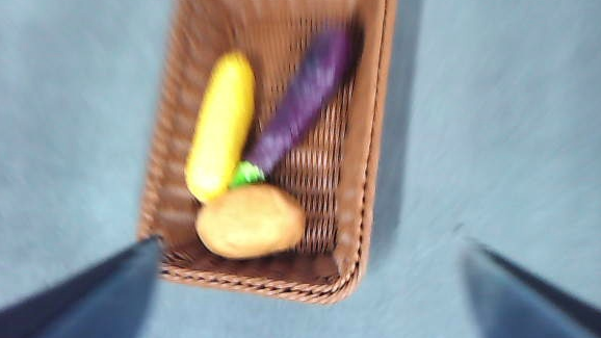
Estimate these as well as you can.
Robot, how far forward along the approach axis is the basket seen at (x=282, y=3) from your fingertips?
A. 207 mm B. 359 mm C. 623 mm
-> B. 359 mm
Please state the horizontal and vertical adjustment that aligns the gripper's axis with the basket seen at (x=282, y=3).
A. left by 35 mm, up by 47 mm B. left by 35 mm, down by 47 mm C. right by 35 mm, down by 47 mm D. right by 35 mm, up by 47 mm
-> A. left by 35 mm, up by 47 mm
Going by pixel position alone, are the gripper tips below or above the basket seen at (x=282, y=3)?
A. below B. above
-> A. below
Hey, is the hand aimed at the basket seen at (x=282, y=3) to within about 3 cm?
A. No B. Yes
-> A. No
